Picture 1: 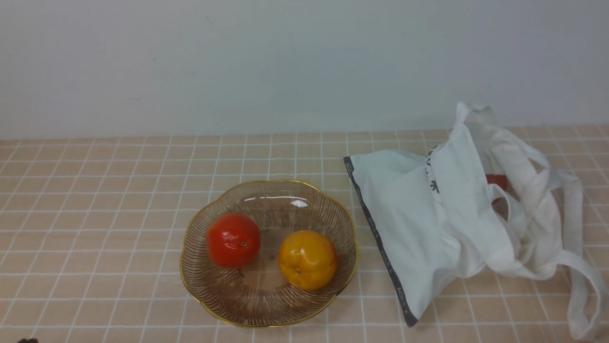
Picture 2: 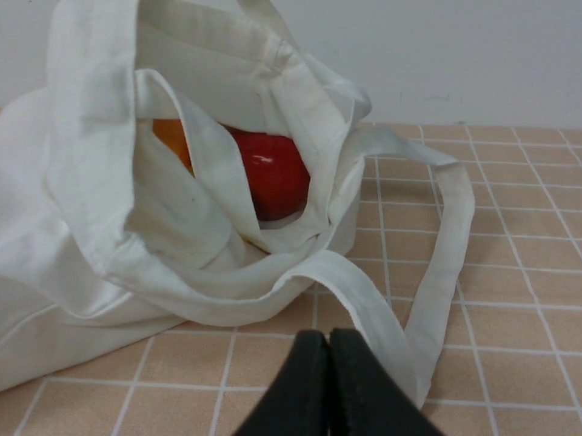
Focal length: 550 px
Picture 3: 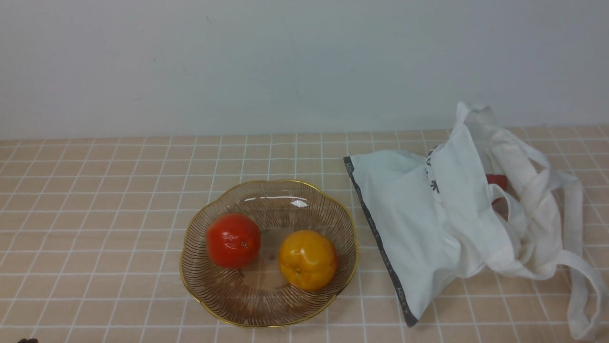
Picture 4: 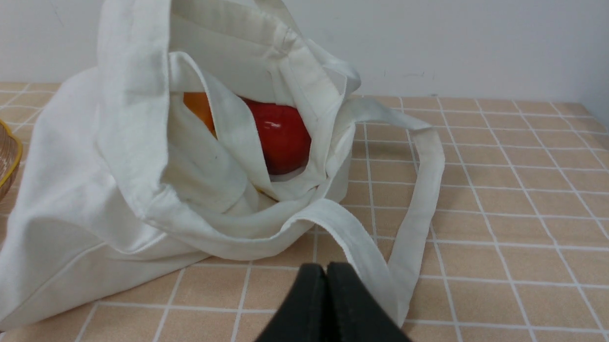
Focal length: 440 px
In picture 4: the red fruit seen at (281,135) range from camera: 39.2 centimetres
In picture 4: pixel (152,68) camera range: 26.3 centimetres
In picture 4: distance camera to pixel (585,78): 59.8 centimetres
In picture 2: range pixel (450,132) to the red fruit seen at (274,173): 28.2 centimetres
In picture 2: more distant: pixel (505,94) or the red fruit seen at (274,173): pixel (505,94)
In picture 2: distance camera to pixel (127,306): 29.2 centimetres
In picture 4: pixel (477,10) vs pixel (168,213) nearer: pixel (168,213)
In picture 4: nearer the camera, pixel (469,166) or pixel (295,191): pixel (295,191)
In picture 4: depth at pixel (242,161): 32.2 centimetres
